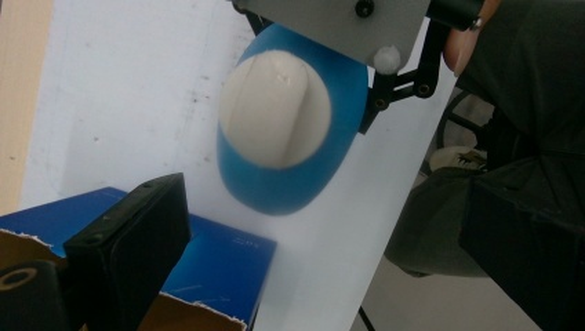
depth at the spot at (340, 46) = 4 in
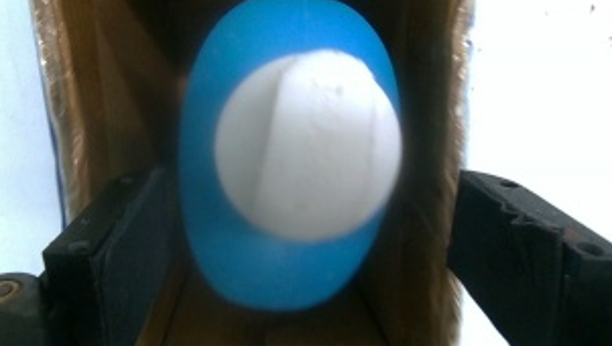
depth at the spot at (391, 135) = 3 in
